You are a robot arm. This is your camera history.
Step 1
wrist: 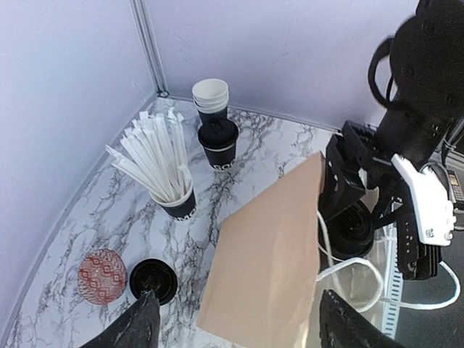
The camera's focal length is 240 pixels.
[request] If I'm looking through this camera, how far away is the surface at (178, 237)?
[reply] 50.9 cm
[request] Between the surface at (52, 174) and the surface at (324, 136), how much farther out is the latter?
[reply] 13.9 cm
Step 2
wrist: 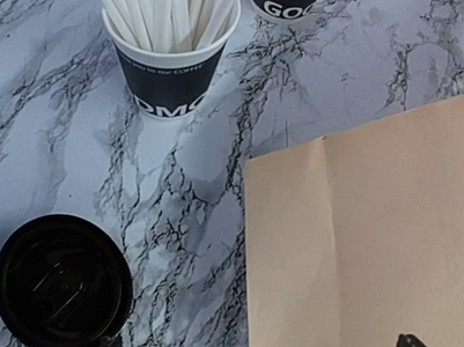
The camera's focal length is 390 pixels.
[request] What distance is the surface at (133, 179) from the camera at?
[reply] 29.9 cm
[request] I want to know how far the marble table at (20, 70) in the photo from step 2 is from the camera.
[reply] 31.4 cm
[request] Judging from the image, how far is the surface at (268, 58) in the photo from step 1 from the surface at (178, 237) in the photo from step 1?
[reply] 53.0 cm
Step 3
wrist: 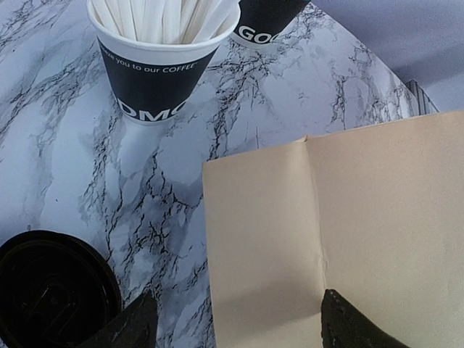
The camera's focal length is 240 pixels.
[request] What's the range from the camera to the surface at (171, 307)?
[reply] 16.7 cm
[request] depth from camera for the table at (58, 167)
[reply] 16.1 cm
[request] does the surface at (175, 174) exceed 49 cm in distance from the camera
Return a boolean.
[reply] False
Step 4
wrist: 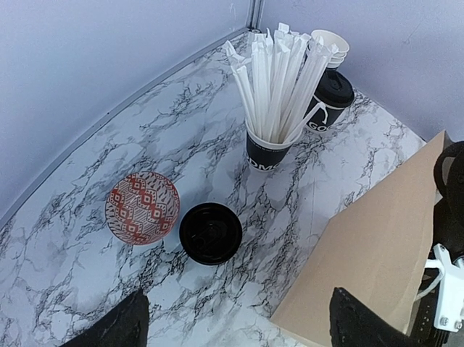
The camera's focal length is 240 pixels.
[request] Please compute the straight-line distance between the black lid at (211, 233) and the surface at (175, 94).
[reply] 33.1 cm
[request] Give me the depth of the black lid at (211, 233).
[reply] 35.6 cm
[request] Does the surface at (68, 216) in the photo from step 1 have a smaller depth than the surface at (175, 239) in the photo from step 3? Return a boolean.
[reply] False
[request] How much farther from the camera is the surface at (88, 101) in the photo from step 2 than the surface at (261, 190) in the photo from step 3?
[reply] 18.4 cm
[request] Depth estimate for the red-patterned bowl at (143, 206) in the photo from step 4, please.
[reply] 38.8 cm
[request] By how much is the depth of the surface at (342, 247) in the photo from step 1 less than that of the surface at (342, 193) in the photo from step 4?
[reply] 20.8 cm
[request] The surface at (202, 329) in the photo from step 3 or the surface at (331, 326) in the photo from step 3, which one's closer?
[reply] The surface at (331, 326) in the photo from step 3
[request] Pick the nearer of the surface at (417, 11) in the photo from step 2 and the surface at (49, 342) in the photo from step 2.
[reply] The surface at (49, 342) in the photo from step 2
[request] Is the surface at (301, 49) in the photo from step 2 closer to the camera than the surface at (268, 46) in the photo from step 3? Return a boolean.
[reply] False
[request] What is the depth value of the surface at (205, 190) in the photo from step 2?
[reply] 30.5 cm
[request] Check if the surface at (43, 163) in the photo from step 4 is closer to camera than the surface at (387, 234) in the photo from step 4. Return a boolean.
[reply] False
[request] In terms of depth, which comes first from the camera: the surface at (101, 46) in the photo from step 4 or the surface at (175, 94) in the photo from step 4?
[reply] The surface at (101, 46) in the photo from step 4
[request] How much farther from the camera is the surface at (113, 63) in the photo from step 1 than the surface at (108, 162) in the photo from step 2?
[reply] 30.9 cm
